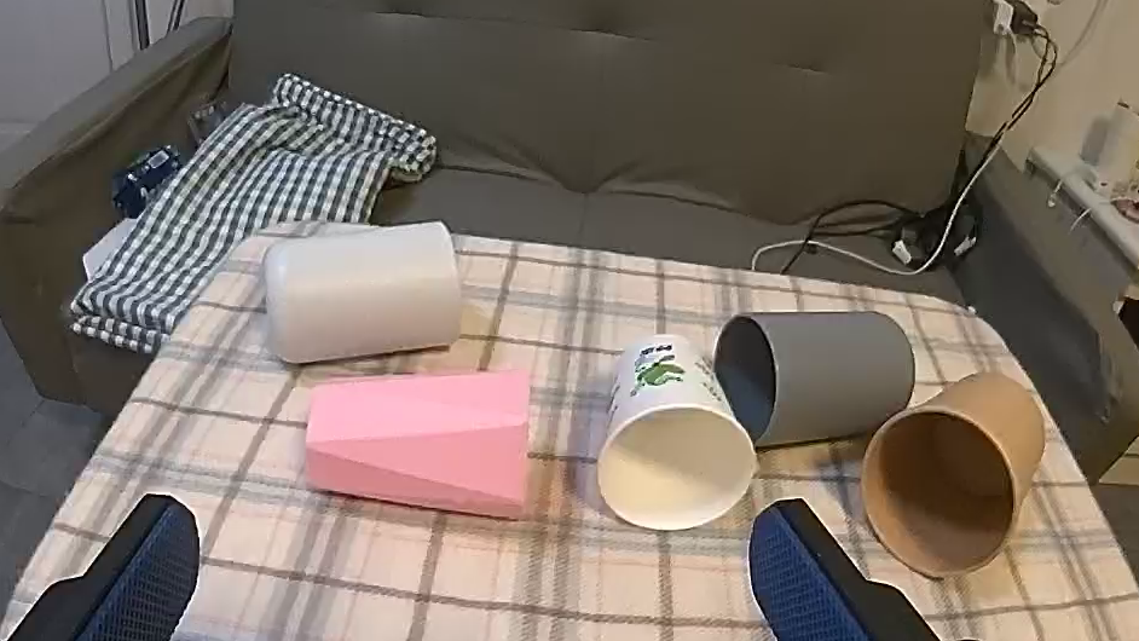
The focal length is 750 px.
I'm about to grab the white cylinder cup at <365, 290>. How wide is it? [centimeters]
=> 7.2 cm
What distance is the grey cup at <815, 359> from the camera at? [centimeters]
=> 35.0 cm
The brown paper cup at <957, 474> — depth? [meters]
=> 0.355 m
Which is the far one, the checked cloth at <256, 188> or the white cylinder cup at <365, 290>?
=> the checked cloth
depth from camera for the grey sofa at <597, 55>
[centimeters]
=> 101.2 cm
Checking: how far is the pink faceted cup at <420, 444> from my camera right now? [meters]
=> 0.309 m
